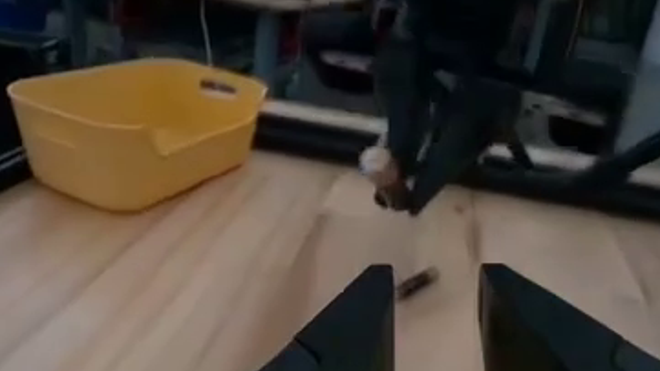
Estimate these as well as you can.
**Question:** What's the z-distance of the battery at column 415, row 280 from the camera? Give it in mm. No need to be exact. Just the number.
**Answer:** 439

**Question:** Say the depth of the point at column 94, row 313. Give it in mm. No need to be exact. Just the number.
**Answer:** 370

**Question:** Need depth of the point at column 110, row 44 from the camera. Give it in mm. No need to be exact. Just the number.
**Answer:** 3613

**Question:** How far is the point at column 110, row 44 located from the battery at column 415, row 280? Give it in mm. No need to be exact. Just the number.
**Answer:** 3568

**Question:** What's the z-distance of the point at column 88, row 81 from the camera? Give it in mm. No need to be exact. Just the number.
**Answer:** 562

**Question:** what depth is the point at column 532, row 231 at
Give it in mm. No need to be exact. Just the number.
**Answer:** 543

**Question:** The point at column 181, row 207: how much farther than the point at column 42, row 364? Give it in mm. No need to be exact. Just the number.
**Answer:** 181

**Question:** what depth is the point at column 395, row 97 at
Give it in mm. No need to be exact. Just the number.
**Answer:** 321

